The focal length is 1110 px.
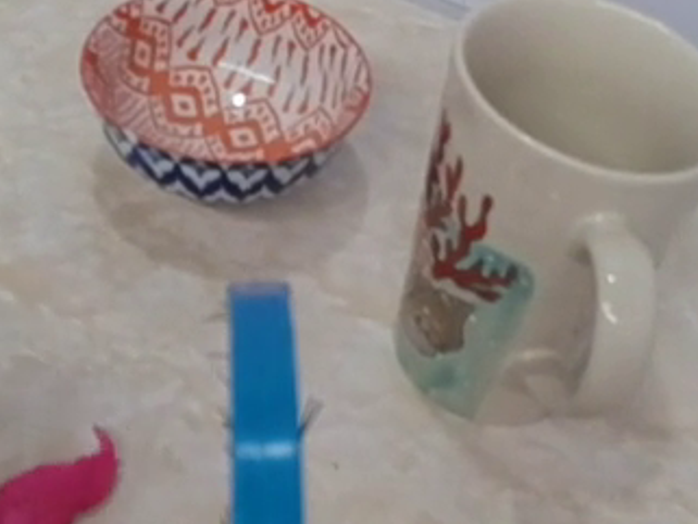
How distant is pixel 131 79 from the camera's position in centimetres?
47.3

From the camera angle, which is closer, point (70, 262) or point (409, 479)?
point (409, 479)

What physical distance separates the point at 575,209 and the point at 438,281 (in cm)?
7.0

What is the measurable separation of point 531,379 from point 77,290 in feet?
0.59

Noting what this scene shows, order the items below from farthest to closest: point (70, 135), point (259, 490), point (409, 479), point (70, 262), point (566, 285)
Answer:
1. point (70, 135)
2. point (70, 262)
3. point (409, 479)
4. point (566, 285)
5. point (259, 490)

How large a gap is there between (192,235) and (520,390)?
0.15 m

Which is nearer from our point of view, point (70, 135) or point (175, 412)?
point (175, 412)

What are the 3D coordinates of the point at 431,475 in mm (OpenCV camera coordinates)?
(30, 77, 396)

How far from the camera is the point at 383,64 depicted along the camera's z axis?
0.56m

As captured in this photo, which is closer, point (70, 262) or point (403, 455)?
point (403, 455)

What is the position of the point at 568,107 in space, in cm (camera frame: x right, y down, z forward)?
(7.8, -5.5, 39.0)

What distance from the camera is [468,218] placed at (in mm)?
347

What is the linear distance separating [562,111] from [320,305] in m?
0.12

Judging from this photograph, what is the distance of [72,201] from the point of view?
17.97 inches

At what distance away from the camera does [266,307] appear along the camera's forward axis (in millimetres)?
132

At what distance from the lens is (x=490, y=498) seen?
39.3 cm

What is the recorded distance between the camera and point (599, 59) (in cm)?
37.7

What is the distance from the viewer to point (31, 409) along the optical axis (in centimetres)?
38.5

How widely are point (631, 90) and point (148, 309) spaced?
0.20 meters

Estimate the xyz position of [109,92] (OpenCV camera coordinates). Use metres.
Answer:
(-0.099, -0.071, 0.452)

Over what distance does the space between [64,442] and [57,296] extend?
67mm

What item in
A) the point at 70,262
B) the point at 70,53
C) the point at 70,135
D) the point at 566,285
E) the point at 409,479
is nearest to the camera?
the point at 566,285

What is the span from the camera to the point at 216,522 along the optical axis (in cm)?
36.7
